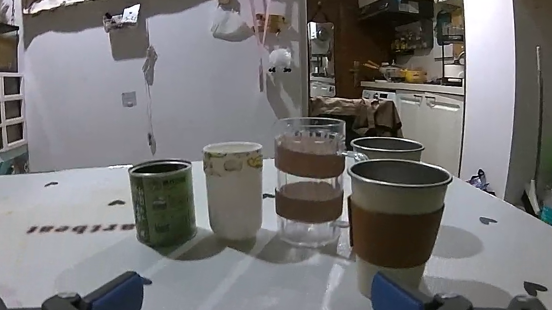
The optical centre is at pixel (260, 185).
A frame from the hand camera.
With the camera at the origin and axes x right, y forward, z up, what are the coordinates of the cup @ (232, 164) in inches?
(-1.1, 14.1, 0.8)
